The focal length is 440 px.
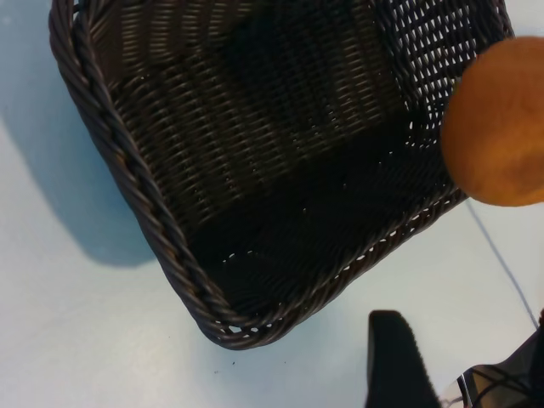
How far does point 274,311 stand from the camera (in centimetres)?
20.8

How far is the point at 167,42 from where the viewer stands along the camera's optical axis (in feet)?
0.78

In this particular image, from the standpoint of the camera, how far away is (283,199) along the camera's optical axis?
281mm

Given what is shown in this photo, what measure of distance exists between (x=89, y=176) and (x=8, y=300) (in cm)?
7.1

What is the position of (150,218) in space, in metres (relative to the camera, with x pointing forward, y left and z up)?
(0.185, 0.053, -0.011)

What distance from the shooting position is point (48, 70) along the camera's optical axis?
22.3 centimetres

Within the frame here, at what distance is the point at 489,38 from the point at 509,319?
0.916 feet

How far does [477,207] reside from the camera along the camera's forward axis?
405 mm

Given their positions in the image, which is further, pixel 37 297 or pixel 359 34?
pixel 359 34

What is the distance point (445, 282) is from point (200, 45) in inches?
11.07

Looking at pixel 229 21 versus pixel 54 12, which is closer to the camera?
pixel 54 12

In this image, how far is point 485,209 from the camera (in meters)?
0.41

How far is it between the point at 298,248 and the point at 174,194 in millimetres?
76

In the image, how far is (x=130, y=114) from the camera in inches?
9.18

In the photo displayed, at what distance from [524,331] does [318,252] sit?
0.32 meters

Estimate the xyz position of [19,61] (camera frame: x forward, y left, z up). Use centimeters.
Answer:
(21.6, 12.6, 6.4)

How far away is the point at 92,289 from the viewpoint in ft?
0.77

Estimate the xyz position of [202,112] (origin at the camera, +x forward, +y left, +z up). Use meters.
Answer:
(0.254, 0.043, 0.046)

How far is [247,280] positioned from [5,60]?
0.16 metres

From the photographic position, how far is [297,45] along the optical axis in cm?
28.5
